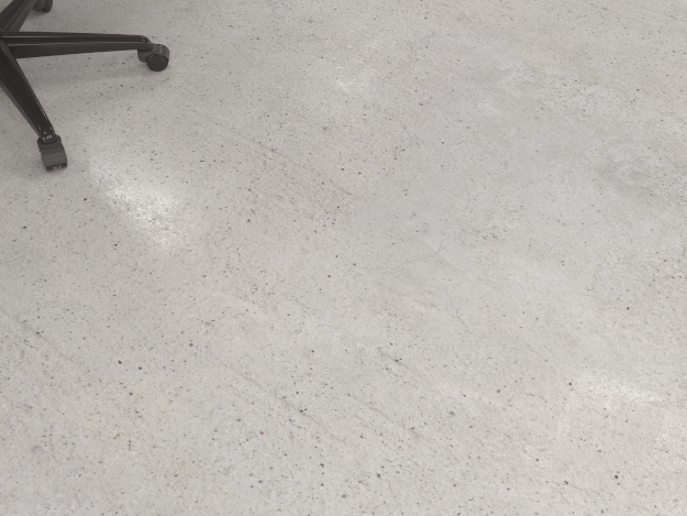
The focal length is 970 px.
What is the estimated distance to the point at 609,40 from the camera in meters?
2.60

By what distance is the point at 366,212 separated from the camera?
2024 millimetres

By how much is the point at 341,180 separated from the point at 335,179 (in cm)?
1

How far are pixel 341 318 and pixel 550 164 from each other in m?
0.68

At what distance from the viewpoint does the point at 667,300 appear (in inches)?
73.3

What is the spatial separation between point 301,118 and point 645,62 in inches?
36.9

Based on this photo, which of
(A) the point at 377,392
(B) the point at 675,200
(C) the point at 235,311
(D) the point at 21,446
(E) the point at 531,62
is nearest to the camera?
(D) the point at 21,446

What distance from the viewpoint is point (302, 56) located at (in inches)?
97.7

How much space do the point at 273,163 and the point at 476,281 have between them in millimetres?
547

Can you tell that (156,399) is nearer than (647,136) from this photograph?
Yes

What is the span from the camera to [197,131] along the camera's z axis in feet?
7.28

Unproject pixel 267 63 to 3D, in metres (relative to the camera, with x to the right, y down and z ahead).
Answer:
(-0.19, -0.49, 2.45)

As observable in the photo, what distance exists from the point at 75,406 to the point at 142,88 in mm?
976

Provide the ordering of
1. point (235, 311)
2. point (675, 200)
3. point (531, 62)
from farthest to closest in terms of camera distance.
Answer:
point (531, 62) > point (675, 200) > point (235, 311)

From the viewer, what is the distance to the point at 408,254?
193cm

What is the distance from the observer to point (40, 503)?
4.88 ft

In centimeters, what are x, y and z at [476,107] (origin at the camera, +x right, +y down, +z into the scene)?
(32, -36, 234)

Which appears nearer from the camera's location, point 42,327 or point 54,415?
point 54,415

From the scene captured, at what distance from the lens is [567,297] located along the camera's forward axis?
73.2 inches

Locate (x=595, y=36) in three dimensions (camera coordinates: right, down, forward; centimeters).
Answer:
(68, -60, 261)

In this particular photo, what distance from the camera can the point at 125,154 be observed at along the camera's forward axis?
2146mm

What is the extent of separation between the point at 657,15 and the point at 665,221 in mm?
928
